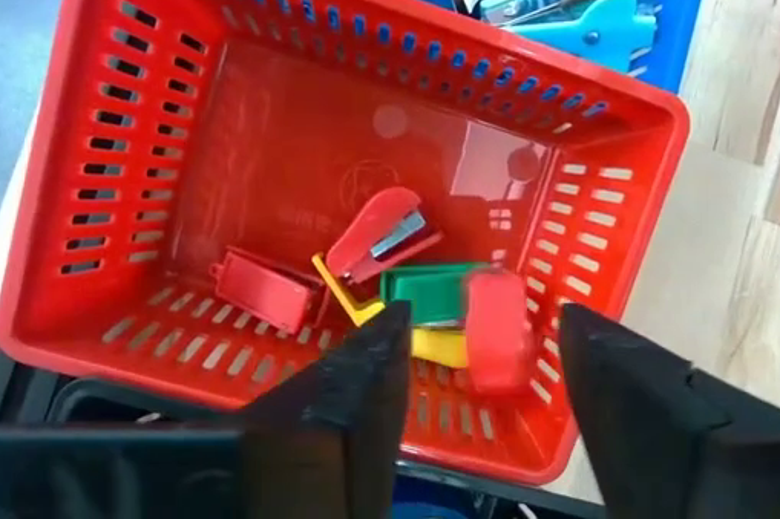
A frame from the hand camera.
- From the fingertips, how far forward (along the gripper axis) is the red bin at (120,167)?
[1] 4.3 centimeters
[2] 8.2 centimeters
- 1
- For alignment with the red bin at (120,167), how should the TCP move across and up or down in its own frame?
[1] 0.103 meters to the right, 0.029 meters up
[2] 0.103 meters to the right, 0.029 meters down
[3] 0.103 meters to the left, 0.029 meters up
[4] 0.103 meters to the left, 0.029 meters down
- 3
